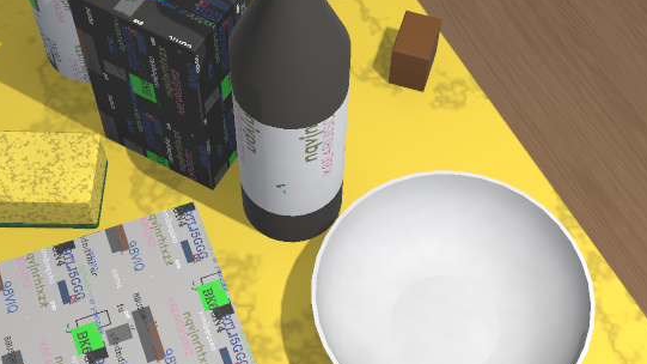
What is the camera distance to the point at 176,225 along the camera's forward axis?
775 millimetres

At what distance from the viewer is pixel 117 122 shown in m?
0.81

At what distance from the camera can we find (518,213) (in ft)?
2.53

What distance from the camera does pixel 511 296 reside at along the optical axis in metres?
0.77

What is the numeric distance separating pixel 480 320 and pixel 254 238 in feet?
0.58

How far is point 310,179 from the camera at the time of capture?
729mm

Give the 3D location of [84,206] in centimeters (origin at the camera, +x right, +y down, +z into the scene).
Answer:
(-17.0, 1.7, 77.6)

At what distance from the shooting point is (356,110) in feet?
2.84

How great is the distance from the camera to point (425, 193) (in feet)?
2.55

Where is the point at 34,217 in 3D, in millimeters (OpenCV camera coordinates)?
(-209, 25, 791)

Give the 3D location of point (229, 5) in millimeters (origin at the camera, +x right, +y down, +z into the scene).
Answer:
(-61, -115, 697)

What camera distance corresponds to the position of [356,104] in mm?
868

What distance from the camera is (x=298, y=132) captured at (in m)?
0.68
